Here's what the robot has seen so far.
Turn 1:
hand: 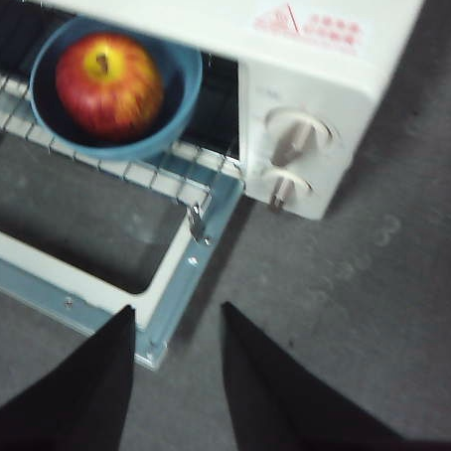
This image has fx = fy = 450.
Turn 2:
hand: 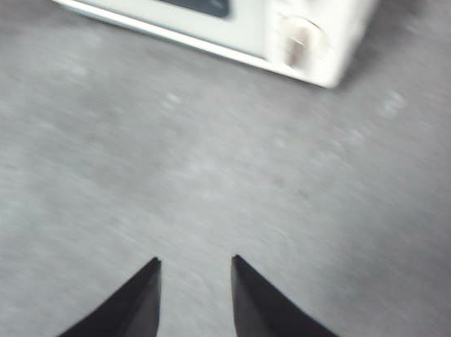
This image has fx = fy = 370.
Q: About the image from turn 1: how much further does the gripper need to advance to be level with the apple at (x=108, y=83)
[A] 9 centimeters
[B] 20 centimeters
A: [B]
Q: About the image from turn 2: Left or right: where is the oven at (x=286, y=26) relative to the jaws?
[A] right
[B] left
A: [A]
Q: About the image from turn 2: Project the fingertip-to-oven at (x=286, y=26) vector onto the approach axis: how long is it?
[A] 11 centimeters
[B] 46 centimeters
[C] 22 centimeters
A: [C]
